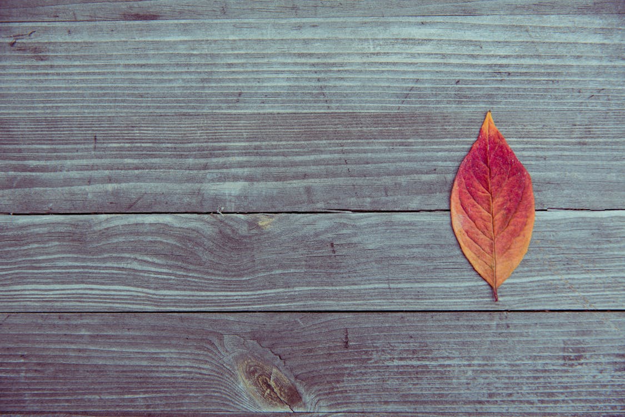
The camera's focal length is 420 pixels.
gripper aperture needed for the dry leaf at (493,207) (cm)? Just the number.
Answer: 3.3
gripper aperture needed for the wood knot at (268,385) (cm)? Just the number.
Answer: 1.6
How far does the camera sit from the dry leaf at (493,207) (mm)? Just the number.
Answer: 172
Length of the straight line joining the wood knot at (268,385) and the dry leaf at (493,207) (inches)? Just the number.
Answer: 4.7
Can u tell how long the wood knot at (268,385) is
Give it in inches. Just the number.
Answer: 1.3
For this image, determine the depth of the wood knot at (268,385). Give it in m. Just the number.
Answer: 0.178
